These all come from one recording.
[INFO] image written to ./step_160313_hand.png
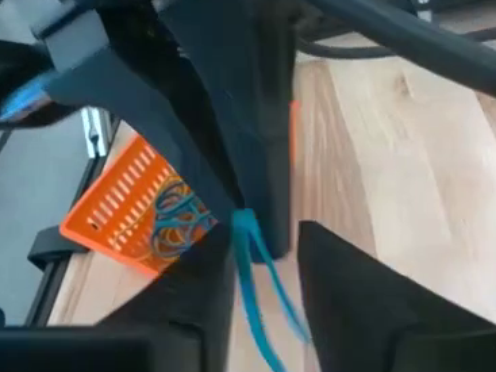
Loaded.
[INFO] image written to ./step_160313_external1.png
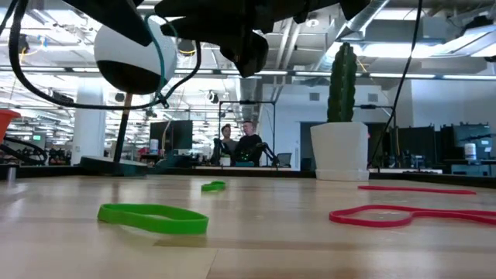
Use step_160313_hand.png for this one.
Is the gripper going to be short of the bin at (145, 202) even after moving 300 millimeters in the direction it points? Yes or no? No
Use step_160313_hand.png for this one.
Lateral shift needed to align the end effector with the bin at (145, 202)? 73 millimeters left
